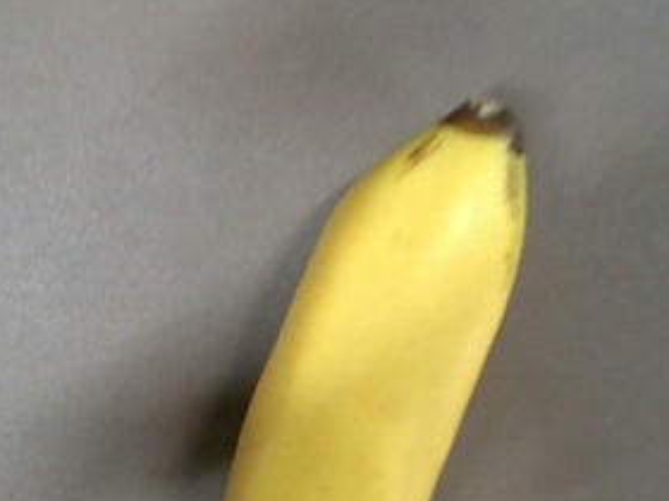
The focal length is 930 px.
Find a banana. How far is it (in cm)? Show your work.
Position in the image: (393, 318)
Opposite edges: (238, 437), (438, 475)
Size in the image = √((438 - 238)² + (475 - 437)²) = 204 px
Real size ≈ 3.7 cm
Distance from the camera = focal length × real size / size in the image = 930 × 3.7 / 204 = 16.9 cm
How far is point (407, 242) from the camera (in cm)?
16.2
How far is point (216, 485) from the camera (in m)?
0.203
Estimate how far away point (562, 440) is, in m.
0.198
